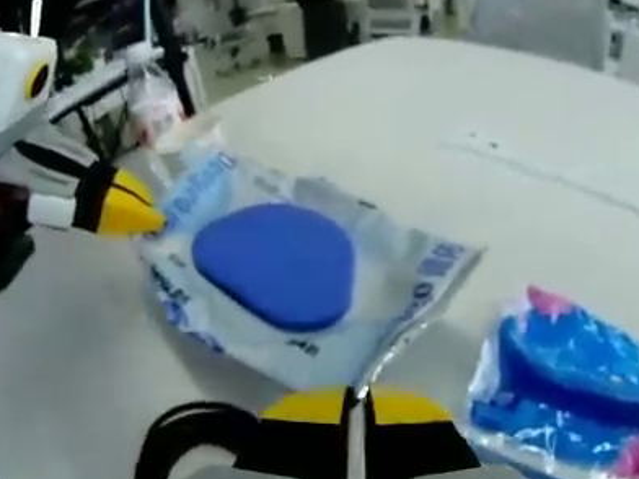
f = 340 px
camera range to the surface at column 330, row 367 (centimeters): 14.1
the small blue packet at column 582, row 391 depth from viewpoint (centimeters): 12.2
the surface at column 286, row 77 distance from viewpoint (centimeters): 68.2
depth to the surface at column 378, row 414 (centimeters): 8.4
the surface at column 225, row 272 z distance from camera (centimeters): 18.9
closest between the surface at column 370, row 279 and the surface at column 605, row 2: surface at column 370, row 279
